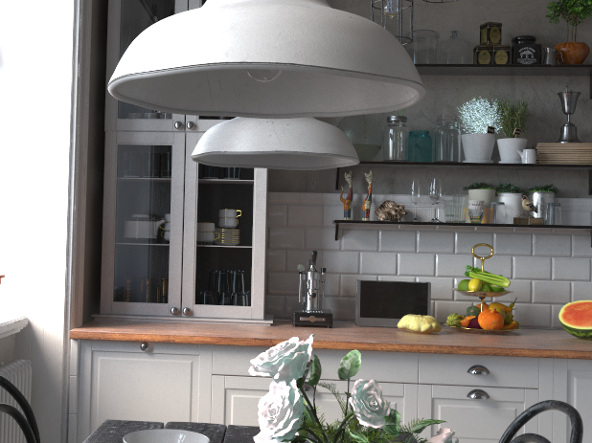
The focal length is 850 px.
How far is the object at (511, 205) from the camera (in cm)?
429.6
